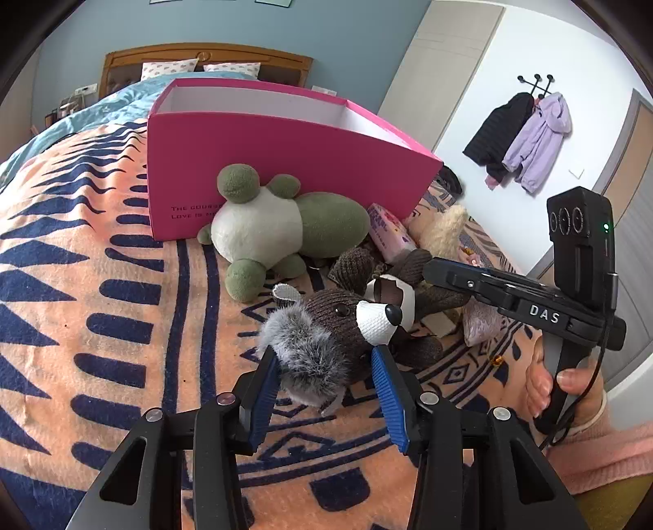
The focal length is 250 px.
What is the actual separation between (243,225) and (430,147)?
2048 mm

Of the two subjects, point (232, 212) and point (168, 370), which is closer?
point (168, 370)

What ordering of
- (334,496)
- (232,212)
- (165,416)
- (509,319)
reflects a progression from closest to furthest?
(165,416) → (334,496) → (232,212) → (509,319)

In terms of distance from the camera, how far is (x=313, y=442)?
120 millimetres

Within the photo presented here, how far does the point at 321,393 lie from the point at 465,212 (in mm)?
194

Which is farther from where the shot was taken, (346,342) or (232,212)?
(232,212)

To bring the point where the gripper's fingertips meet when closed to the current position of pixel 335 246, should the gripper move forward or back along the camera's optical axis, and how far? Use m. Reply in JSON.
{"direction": "forward", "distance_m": 0.056}

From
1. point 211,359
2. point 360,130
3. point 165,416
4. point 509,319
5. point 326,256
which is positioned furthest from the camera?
point 360,130

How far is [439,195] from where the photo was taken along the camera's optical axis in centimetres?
49.4

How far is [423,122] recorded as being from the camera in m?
1.644

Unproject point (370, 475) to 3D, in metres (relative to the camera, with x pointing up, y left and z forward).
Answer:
(-0.108, -0.024, 0.114)

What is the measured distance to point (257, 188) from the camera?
0.507 ft

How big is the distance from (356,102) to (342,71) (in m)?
0.369

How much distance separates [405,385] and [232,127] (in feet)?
0.568

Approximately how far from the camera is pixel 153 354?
118 millimetres

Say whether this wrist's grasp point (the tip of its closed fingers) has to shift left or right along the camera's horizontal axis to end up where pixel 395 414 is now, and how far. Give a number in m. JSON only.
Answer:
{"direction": "right", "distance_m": 0.023}

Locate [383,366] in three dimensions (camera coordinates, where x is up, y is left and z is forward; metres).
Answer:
(-0.032, -0.022, 0.097)

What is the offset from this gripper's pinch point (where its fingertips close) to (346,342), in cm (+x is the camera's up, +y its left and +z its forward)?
(1.1, -0.8, -2.2)

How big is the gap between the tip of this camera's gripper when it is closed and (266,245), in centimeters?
8.3

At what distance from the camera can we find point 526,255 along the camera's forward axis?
1158 millimetres

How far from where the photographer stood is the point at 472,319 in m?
0.201

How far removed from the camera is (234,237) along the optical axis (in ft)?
0.518

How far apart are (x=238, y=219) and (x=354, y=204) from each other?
9.0 cm

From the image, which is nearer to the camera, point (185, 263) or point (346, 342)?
point (346, 342)

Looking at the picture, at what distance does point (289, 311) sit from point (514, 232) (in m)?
1.633

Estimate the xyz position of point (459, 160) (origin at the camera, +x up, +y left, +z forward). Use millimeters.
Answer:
(930, -953, 1474)

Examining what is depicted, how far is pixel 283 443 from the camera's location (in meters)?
0.114
